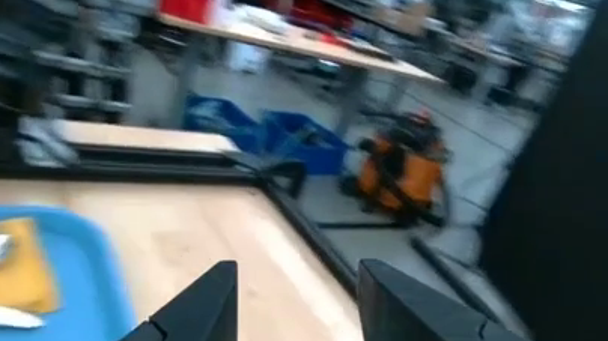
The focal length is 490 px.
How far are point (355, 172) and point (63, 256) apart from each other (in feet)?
8.651

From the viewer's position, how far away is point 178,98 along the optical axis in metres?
2.645

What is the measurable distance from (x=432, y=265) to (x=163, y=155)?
2.065 m

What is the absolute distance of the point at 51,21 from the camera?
0.362 metres

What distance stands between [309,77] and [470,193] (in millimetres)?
2129

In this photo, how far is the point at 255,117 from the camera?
317.8cm

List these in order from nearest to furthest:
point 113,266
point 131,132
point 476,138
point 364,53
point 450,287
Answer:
1. point 113,266
2. point 131,132
3. point 450,287
4. point 364,53
5. point 476,138

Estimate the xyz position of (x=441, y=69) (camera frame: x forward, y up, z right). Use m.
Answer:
(6.559, 1.292, 1.747)

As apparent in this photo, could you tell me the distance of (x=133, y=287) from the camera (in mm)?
460

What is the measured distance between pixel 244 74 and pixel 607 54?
2.735 meters

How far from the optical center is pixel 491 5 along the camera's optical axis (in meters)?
6.138

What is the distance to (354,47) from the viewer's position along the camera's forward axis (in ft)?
9.877

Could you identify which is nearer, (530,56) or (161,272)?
(161,272)

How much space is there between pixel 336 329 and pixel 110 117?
199.1 centimetres

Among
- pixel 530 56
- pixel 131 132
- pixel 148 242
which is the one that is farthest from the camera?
pixel 530 56

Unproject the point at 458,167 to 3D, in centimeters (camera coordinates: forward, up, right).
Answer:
(404.6, 1.8, 121.7)

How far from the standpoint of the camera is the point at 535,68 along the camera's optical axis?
6.444 meters

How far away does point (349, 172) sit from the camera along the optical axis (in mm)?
3115

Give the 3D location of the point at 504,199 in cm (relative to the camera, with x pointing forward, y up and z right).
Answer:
(268.8, -15.6, 105.0)

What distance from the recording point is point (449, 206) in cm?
314.6

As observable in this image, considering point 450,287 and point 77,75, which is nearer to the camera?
point 77,75

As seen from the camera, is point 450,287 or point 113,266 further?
point 450,287

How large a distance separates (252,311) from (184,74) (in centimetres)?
229.4
